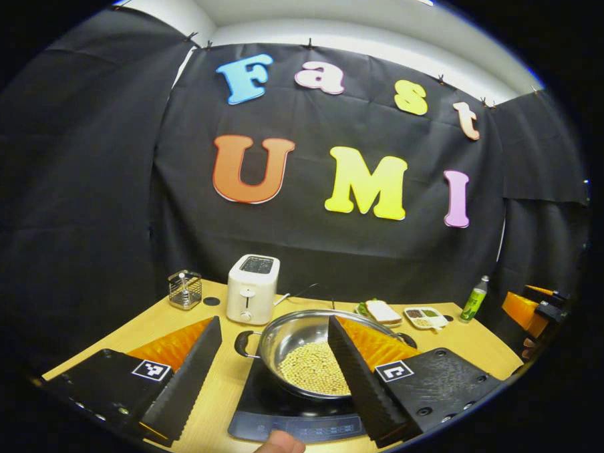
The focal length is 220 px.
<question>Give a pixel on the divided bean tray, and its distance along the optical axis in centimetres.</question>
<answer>column 424, row 315, 59.8 centimeters</answer>
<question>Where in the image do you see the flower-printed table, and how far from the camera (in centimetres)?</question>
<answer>no flower-printed table in view</answer>
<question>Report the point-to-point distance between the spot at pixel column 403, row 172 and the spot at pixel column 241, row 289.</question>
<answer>around 79.0 centimeters</answer>
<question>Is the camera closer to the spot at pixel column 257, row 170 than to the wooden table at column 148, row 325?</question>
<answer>no</answer>
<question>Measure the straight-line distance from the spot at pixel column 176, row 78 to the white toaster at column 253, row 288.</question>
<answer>around 112.3 centimeters</answer>
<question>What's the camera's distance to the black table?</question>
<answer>not in this picture</answer>
